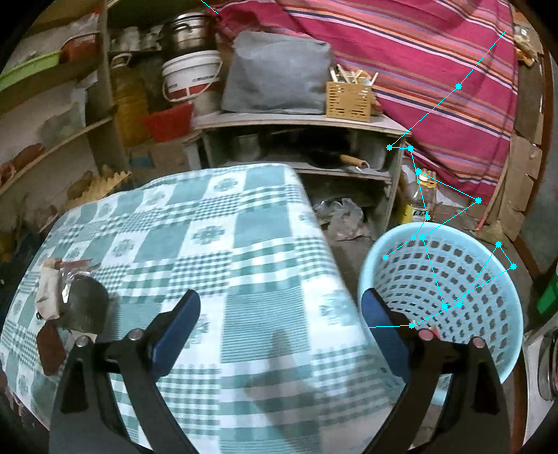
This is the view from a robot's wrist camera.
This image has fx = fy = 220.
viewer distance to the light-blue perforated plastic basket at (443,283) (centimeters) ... 28.1
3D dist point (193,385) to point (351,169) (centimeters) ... 78.8
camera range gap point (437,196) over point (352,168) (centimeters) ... 36.1
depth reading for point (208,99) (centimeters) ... 82.8
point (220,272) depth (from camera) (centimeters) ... 24.7
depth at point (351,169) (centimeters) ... 75.2
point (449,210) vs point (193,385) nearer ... point (193,385)
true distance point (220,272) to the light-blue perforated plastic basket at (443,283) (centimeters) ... 35.7
